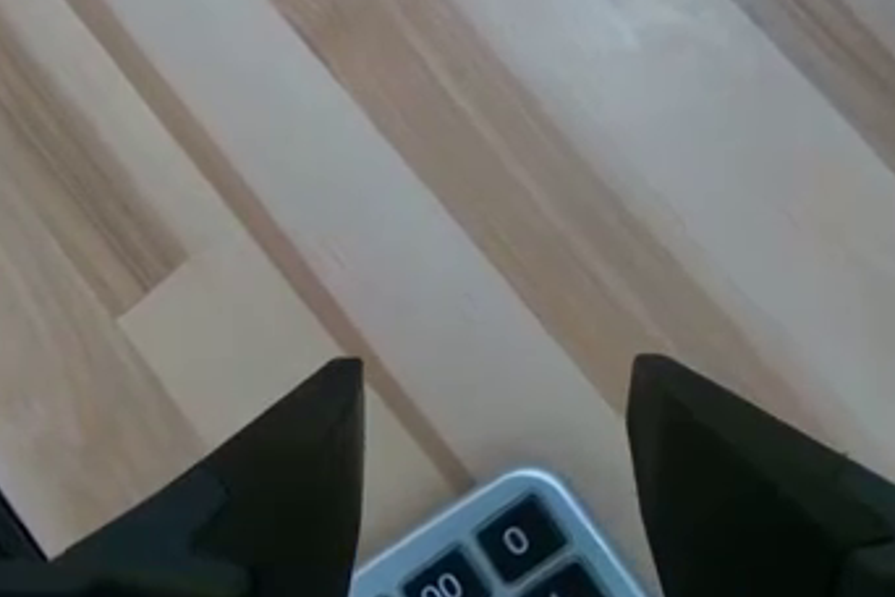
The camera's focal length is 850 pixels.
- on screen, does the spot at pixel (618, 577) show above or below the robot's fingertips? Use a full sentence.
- The spot at pixel (618, 577) appears below the robot's fingertips in the image.
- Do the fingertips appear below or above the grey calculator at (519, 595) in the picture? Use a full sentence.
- The fingertips appear above the grey calculator at (519, 595) in the picture.
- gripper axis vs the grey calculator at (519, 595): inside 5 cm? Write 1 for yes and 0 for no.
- 0
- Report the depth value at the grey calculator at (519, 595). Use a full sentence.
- Measured from the camera, the grey calculator at (519, 595) is 19.3 cm away.
